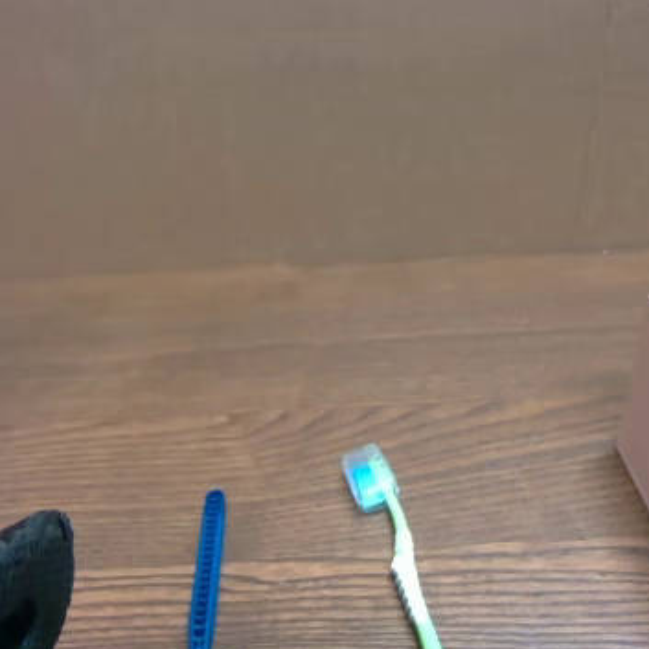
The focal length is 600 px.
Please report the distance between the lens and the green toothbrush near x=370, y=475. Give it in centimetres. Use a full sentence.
The green toothbrush near x=370, y=475 appears at a camera distance of 32.7 centimetres.
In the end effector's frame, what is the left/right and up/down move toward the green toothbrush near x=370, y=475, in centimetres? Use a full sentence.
The alignment correction needed for the green toothbrush near x=370, y=475 in the tool frame is 0.1 centimetres to the right and 14.3 centimetres down.
